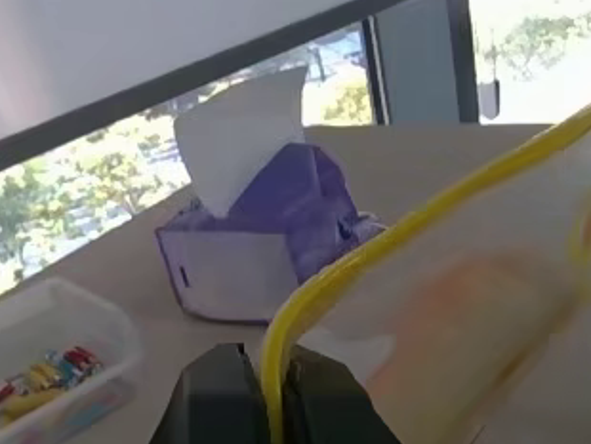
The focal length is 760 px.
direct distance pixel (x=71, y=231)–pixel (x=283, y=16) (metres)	0.381
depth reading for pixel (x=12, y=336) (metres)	0.434
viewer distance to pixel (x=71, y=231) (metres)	0.889
